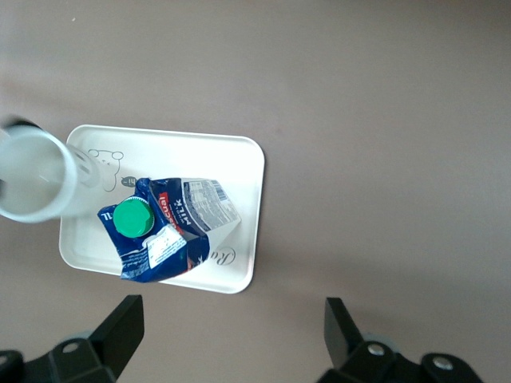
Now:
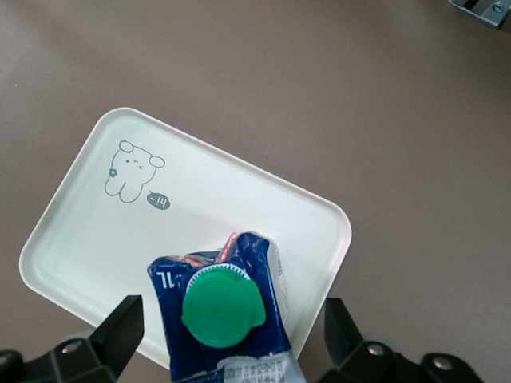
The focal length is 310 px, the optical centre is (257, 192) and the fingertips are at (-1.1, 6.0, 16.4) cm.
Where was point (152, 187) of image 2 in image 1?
[122, 174]
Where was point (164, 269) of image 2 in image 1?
[105, 211]
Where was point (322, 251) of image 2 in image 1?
[249, 173]
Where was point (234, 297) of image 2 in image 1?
[133, 210]
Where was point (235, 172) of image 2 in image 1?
[171, 141]
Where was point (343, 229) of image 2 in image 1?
[258, 152]
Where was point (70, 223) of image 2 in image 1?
[81, 219]
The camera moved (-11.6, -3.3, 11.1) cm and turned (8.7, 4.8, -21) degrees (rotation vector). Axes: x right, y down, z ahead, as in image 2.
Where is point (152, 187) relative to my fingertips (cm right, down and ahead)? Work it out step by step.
Same point in image 1: (122, 174)
Lens distortion: small
With the camera's turn undone = (122, 174) rotated by (-8.7, -4.8, 21) degrees = (99, 167)
Shift in x = 99 - 152 = -53 px
Pixels from centre = 99 - 257 = -158 px
Depth = (focal length * move right - pixels from centre * move ahead) / shift = (310 * (-11.6) - (-158) * 11.1) / (-53) = (-3596 - (-1753.8)) / (-53) = -1842.2 / (-53) = 34.8 cm
Right of the camera = (x - centre x) * depth / focal length = (152 - 257) * 34.8 / 310 = -11.8 cm
Down from the camera = (y - centre y) * depth / focal length = (187 - 192) * 34.8 / 310 = -0.6 cm
From the fingertips = (right, down, depth) - fingertips = (-11.8, -0.6, 34.8) - (-1.1, 6.0, 16.4) = (-10.7, -6.6, 18.4) cm
Would closing now pinch that exact spot? no
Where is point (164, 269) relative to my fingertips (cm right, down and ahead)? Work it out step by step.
Same point in image 1: (105, 211)
Lens distortion: small
With the camera's turn undone = (105, 211) rotated by (-8.7, -4.8, 21) degrees = (65, 196)
Shift in x = 65 - 164 = -99 px
Pixels from centre = 65 - 257 = -192 px
Depth = (focal length * move right - pixels from centre * move ahead) / shift = (310 * (-11.6) - (-192) * 11.1) / (-99) = (-3596 - (-2131.2)) / (-99) = -1464.8 / (-99) = 14.8 cm
Right of the camera = (x - centre x) * depth / focal length = (164 - 257) * 14.8 / 310 = -4.4 cm
Down from the camera = (y - centre y) * depth / focal length = (269 - 192) * 14.8 / 310 = 3.7 cm
From the fingertips = (right, down, depth) - fingertips = (-4.4, 3.7, 14.8) - (-1.1, 6.0, 16.4) = (-3.3, -2.3, -1.6) cm
Would closing now pinch that exact spot? no
